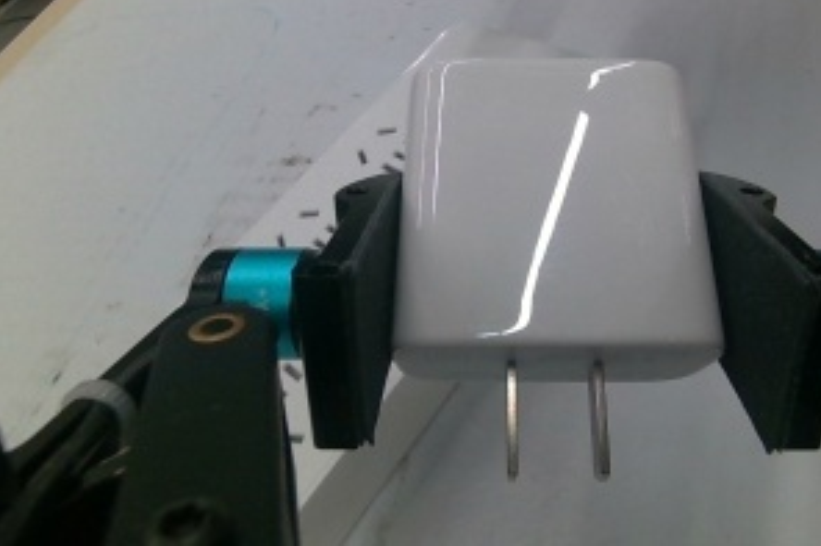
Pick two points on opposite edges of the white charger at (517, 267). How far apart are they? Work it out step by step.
Actual span ~ 4.0 cm
Opposite edges: (400, 267), (708, 267)
Span in pixels = 708 - 400 = 308 px
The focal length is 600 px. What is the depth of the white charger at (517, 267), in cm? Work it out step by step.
Distance = focal length * actual span / span in pixels = 600 * 4.0 / 308 = 7.8 cm
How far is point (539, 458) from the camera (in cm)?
17.2
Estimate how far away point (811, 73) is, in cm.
23.0
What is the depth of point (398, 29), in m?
0.315
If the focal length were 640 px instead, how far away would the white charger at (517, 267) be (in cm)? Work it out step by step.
Distance = focal length * actual span / span in pixels = 640 * 4.0 / 308 = 8.3 cm
